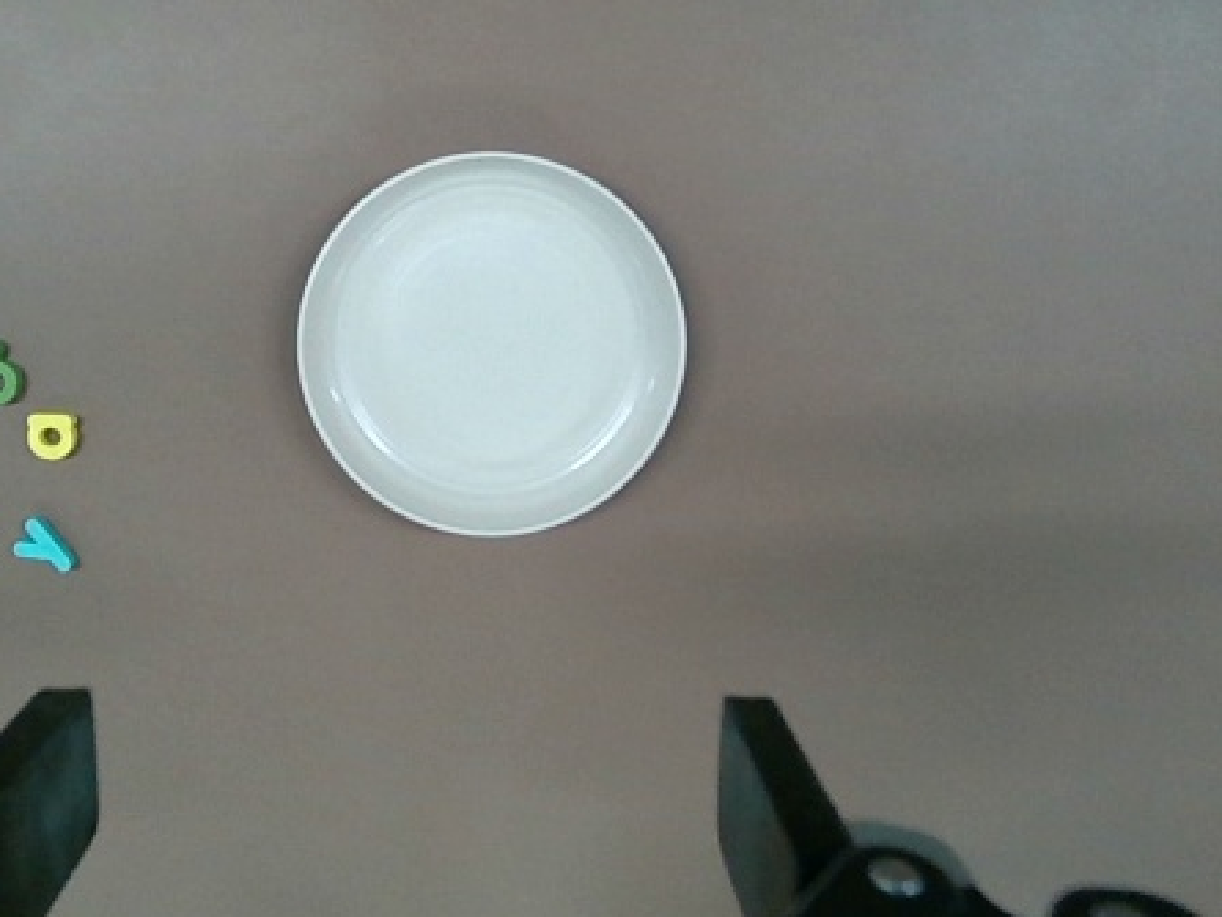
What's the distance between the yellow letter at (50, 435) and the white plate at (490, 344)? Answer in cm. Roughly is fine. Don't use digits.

twenty-four centimetres

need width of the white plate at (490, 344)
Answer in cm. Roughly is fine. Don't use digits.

twenty centimetres

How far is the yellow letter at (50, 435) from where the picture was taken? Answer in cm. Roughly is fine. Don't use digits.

fifty-eight centimetres

